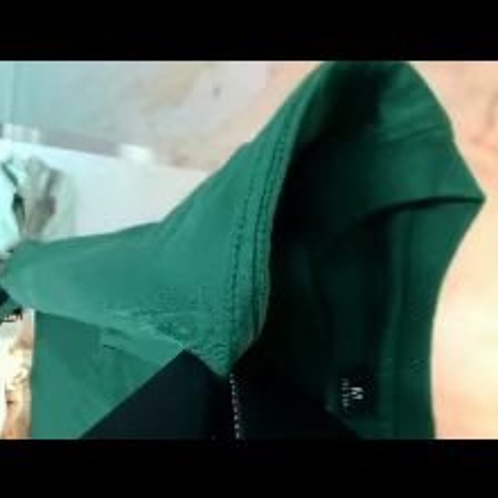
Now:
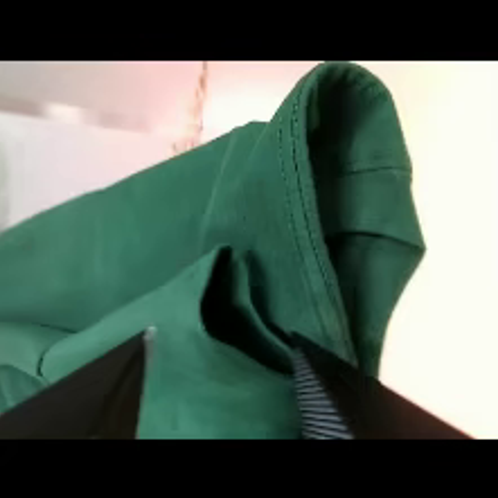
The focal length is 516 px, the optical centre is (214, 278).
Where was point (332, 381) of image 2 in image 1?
on the gripper
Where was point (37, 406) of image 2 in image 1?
on the gripper
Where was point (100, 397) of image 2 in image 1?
on the gripper
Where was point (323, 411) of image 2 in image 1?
on the gripper
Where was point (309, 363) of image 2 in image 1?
on the gripper
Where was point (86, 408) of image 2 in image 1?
on the gripper
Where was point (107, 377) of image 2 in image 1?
on the gripper
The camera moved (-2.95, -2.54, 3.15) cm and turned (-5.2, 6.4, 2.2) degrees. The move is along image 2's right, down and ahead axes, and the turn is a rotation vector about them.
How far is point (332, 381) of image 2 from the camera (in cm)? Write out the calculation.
Match in image 1: it moves with the camera, so can't triangulate
Depth by eye: about 13.5 cm
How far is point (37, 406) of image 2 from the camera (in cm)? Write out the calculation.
Match in image 1: it moves with the camera, so can't triangulate
Depth by eye: about 10.6 cm
